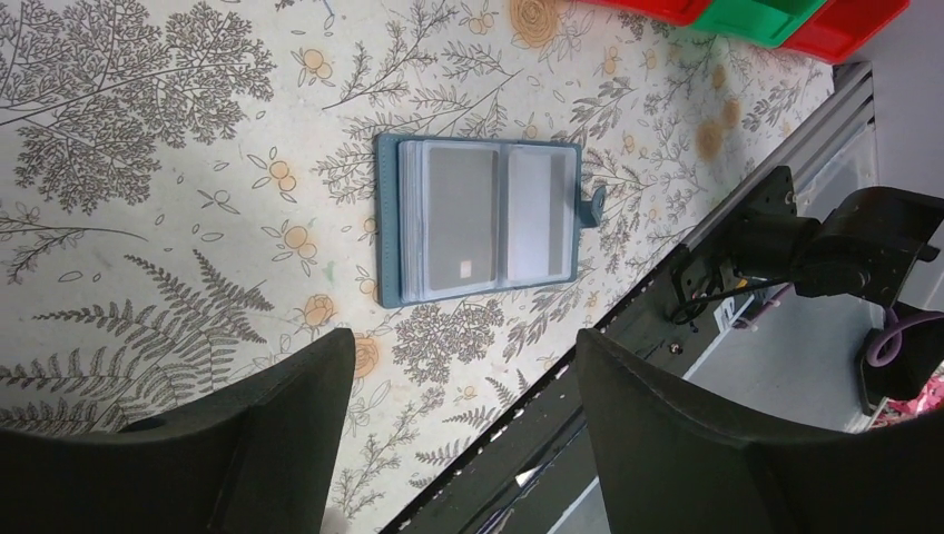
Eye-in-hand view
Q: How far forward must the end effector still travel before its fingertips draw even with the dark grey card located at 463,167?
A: 156 millimeters
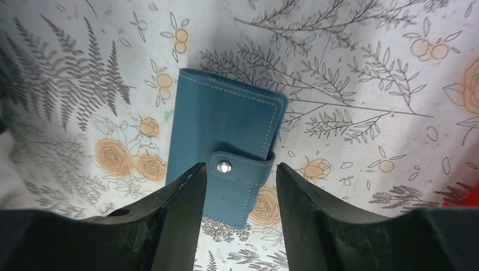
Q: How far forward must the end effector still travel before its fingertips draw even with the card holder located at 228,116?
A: 29 millimeters
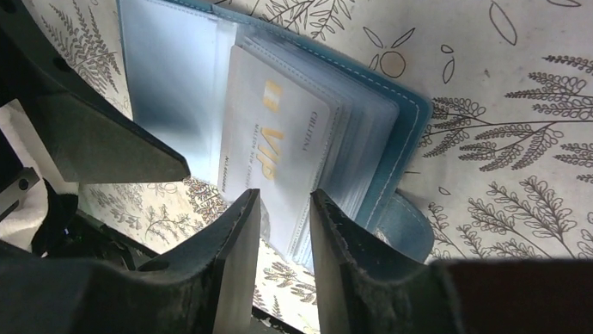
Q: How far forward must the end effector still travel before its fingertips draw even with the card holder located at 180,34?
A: 69 millimeters
